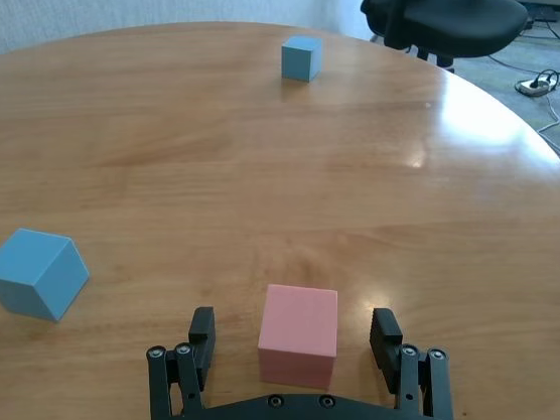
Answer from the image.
Of the two, the spot at 263,37 and the spot at 542,167, which one is farther back?
the spot at 263,37
Who's farther from the camera here, the small matte pink cube seen at 299,333 or the spot at 412,302?
the spot at 412,302
So which is further, the spot at 32,113 or the spot at 497,56?
the spot at 497,56
Camera-to-spot at 59,121 range? No need to be exact.
33 cm
What's the camera depth reading for the spot at 503,71? No need to be exact.
218 cm
Now find how far the spot at 59,121 is from the small matte pink cube seen at 299,333. No need to be exact.
29 cm
distance from the spot at 32,113 to the spot at 263,37? No need to be exact.
26 cm
